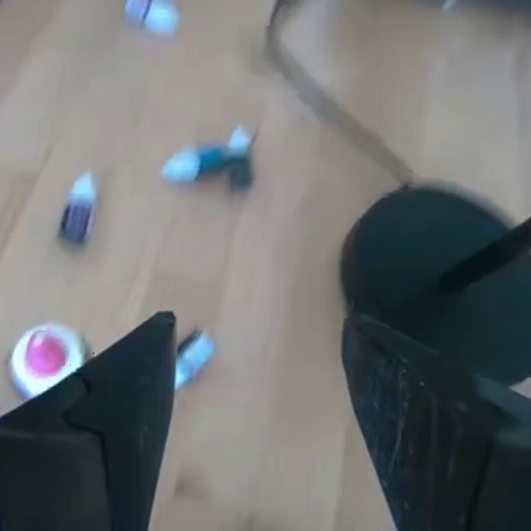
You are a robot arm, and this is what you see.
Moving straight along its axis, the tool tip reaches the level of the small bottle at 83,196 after 20.8 centimeters.
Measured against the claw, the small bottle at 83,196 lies left.
